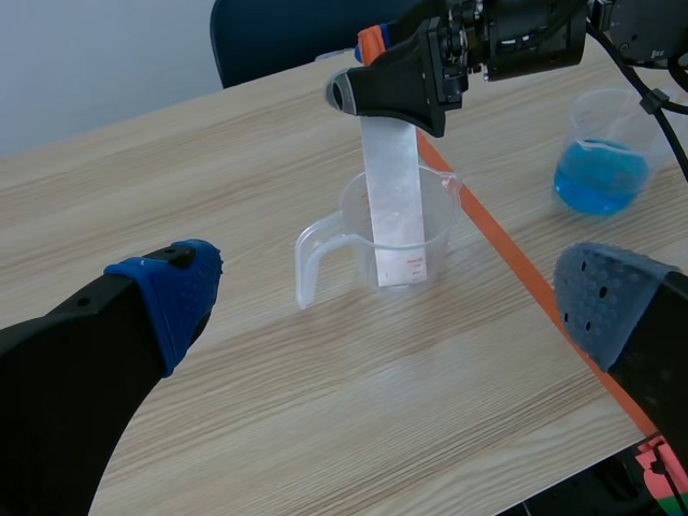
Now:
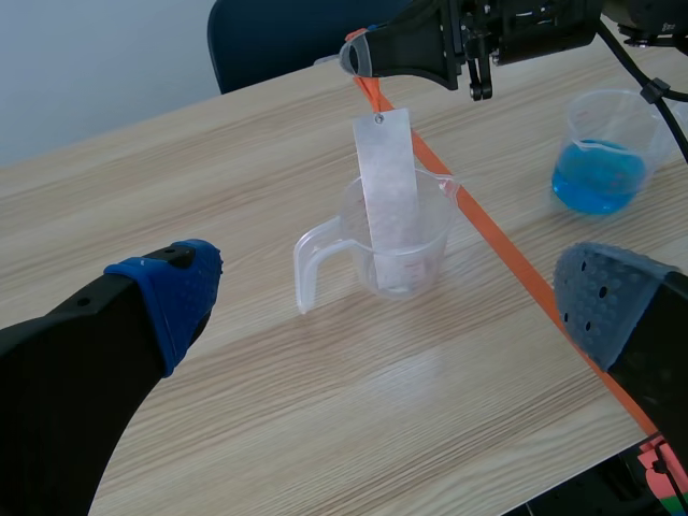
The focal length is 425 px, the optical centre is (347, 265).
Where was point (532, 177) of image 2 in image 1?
[534, 176]
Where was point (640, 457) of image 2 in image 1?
[638, 457]
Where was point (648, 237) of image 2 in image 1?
[650, 237]
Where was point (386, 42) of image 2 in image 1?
moved
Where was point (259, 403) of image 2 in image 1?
[258, 399]
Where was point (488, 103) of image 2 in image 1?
[491, 101]
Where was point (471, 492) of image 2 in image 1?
[468, 491]
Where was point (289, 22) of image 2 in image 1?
[292, 16]
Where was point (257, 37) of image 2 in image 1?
[260, 31]
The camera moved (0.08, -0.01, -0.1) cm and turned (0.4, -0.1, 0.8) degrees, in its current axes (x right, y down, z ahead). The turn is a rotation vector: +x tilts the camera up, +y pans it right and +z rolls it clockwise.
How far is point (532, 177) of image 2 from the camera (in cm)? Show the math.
Same point in image 1: (534, 176)
Lens distortion: small
Corrected for the turn = (534, 176) rotated by (-0.4, 0.1, -0.8) degrees = (533, 176)
Shift in x = 533 − 532 = 1 px, too small to triangulate
Depth by eye ≈ 44.8 cm
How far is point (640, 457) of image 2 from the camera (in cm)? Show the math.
Same point in image 1: (638, 457)
Lens distortion: small
Corrected for the turn = (638, 457) rotated by (-0.4, 0.1, -0.8) degrees = (643, 457)
Shift in x = 643 − 640 = 3 px, too small to triangulate
Depth by eye ≈ 28.5 cm
